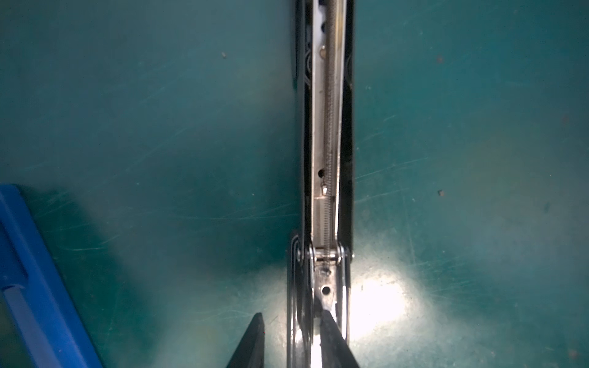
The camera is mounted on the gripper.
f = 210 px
Query: depth from camera for the spot at column 88, row 347
Reply in plain English.
Result: The spot at column 88, row 347 sits about 0.120 m away.
Query: depth from camera for the spot at column 182, row 141
Reply in plain English.
Result: The spot at column 182, row 141 sits about 0.113 m away.
Query: depth from camera for the spot at column 534, row 300
Reply in plain English.
Result: The spot at column 534, row 300 sits about 0.128 m away.
Query: depth from camera for the spot at column 506, row 246
Reply in plain English.
Result: The spot at column 506, row 246 sits about 0.124 m away.
Query: depth from camera for the spot at column 398, row 344
Reply in plain English.
Result: The spot at column 398, row 344 sits about 0.129 m away.
